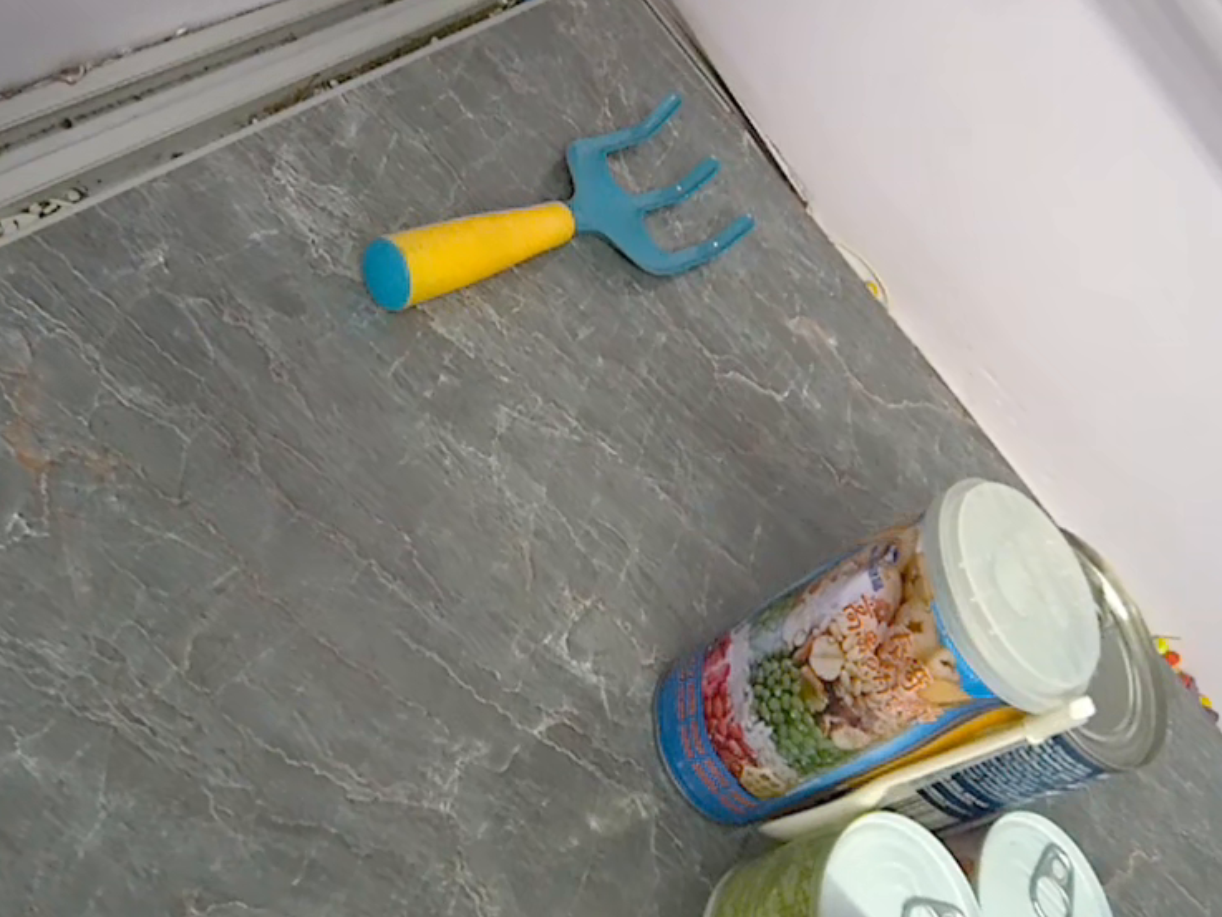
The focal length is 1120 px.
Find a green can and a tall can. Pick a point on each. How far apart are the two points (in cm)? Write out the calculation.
Green can: pixel (861, 894), depth ≈ 36.5 cm
Tall can: pixel (950, 625), depth ≈ 31.3 cm
Gap in the image plane ≈ 8.8 cm
Depth gap = 36.5 − 31.3 = 5.2 cm
Distance = √(gap in the image plane² + depth gap²) = √(8.8² + 5.2²) = 10.2 cm
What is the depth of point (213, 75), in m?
0.478
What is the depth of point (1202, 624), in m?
0.658
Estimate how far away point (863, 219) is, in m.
0.636
